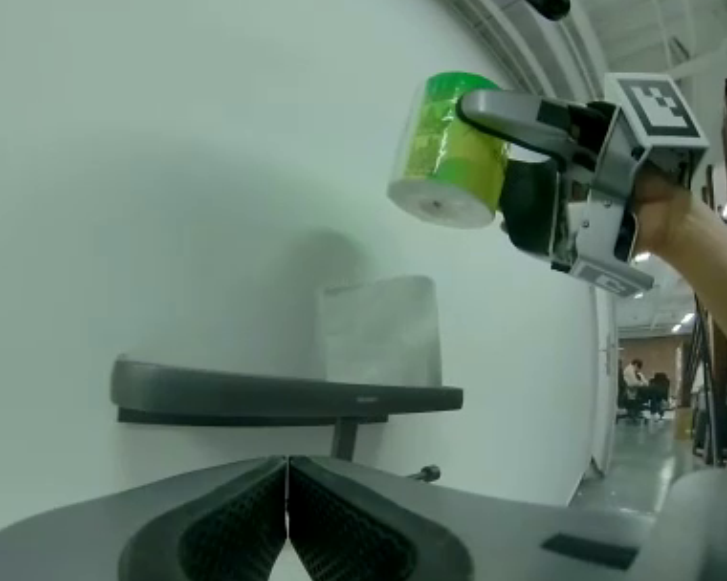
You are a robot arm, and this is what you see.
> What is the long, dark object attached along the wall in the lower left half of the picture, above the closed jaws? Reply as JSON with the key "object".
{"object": "shelf-like bar"}
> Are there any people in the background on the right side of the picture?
Yes, there are.
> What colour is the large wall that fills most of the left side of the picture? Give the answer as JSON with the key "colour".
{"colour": "white"}
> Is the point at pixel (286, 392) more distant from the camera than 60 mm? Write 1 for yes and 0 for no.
1
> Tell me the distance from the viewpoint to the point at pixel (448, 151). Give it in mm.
203 mm or so.
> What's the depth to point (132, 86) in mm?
Approximately 176 mm.
